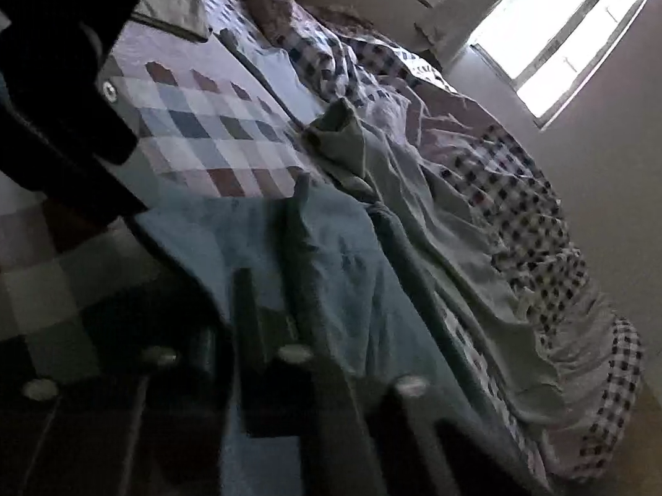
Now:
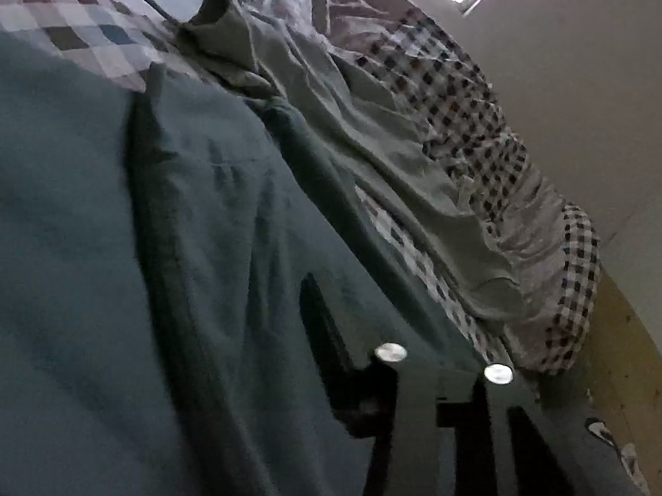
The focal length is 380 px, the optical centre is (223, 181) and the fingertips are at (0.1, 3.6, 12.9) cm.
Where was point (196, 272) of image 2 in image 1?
[332, 327]
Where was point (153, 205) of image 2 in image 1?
[301, 279]
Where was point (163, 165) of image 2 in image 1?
[307, 254]
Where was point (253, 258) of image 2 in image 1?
[370, 322]
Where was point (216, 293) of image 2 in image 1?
[346, 342]
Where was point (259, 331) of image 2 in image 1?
[373, 375]
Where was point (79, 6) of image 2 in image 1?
[239, 100]
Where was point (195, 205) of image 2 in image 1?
[330, 282]
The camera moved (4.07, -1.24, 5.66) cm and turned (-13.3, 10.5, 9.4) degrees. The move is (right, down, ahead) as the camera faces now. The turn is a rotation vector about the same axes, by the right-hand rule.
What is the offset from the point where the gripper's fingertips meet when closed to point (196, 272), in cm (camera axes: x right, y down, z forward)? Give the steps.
In image 1: (332, 327)
Lens distortion: too large to triangulate
Depth ≈ 13.3 cm
Right of the camera = (x - centre x) × depth / focal length = (196 - 223) × 13.3 / 380 = -0.9 cm
Down from the camera = (y - centre y) × depth / focal length = (272 - 181) × 13.3 / 380 = 3.2 cm
From the fingertips = (right, down, depth) - fingertips = (-0.9, 3.2, 13.3) - (0.1, 3.6, 12.9) = (-1.0, -0.4, 0.4) cm
Is that point where the fingertips would close? yes
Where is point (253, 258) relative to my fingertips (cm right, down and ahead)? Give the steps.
In image 1: (370, 322)
Lens distortion: too large to triangulate
Depth ≈ 15.7 cm
Right of the camera = (x - centre x) × depth / focal length = (253 - 223) × 15.7 / 380 = 1.2 cm
Down from the camera = (y - centre y) × depth / focal length = (258 - 181) × 15.7 / 380 = 3.2 cm
From the fingertips = (right, down, depth) - fingertips = (1.2, 3.2, 15.7) - (0.1, 3.6, 12.9) = (1.1, -0.4, 2.8) cm
Is that point where the fingertips would close? no
